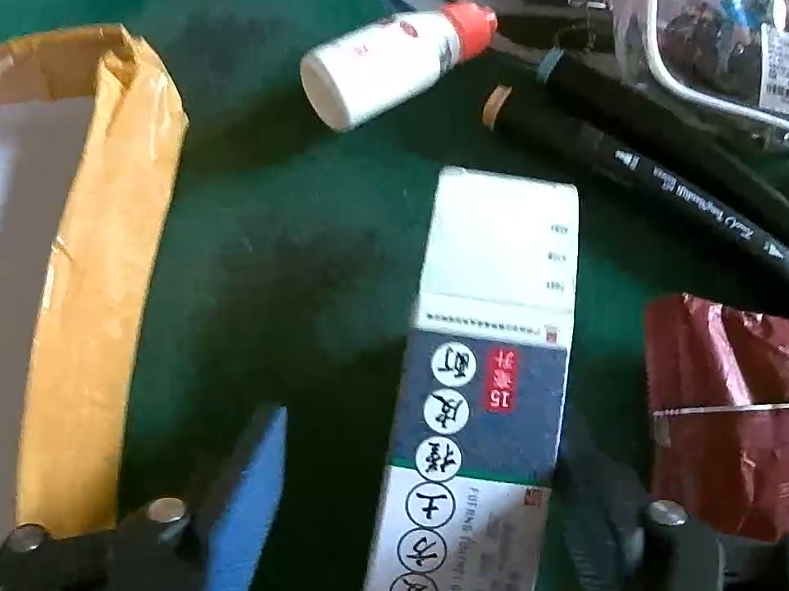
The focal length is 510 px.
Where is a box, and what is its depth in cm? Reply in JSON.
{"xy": [476, 425], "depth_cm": 9.8}
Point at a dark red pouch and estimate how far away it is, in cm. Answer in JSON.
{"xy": [783, 425], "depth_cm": 10.1}
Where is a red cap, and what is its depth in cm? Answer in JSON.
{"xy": [471, 20], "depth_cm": 15.0}
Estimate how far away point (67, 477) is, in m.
0.100
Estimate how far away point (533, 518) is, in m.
0.092
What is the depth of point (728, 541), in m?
0.070
